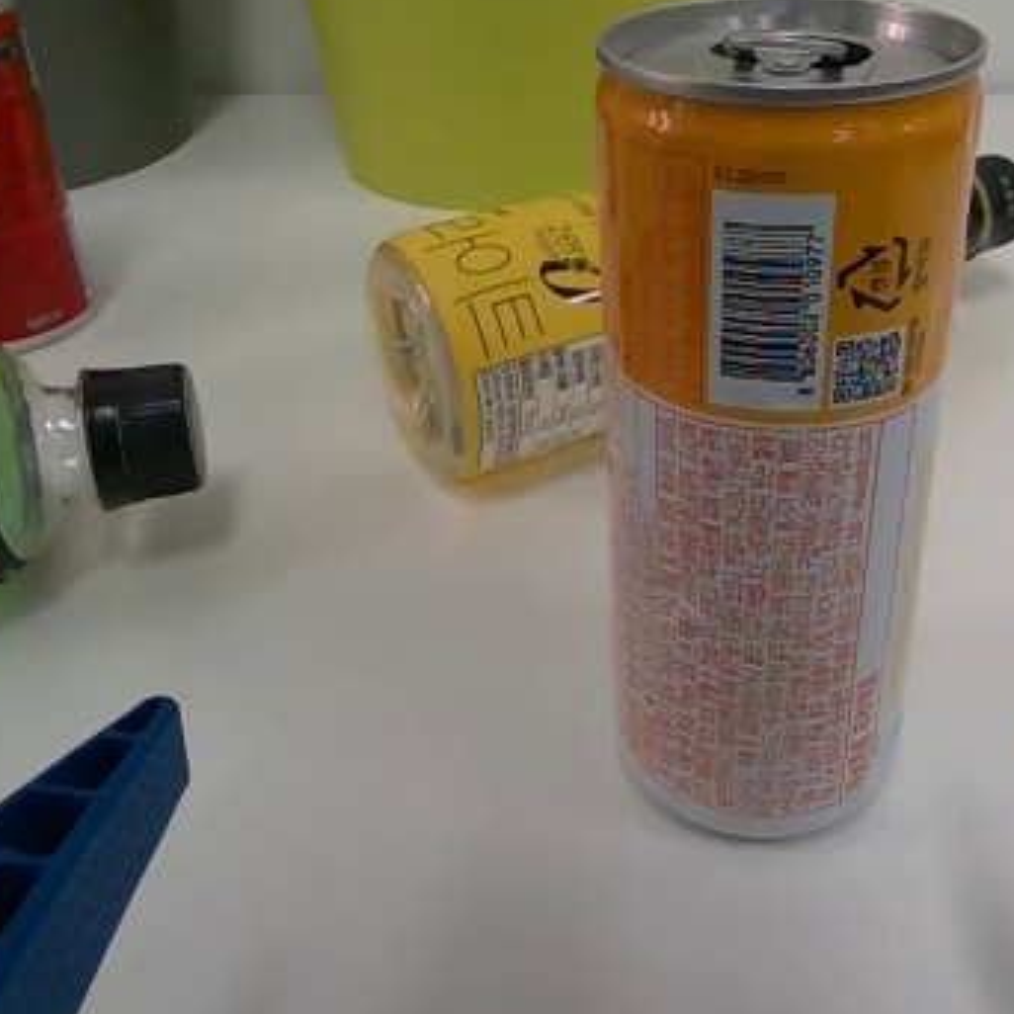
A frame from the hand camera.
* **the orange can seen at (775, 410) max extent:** 14 cm
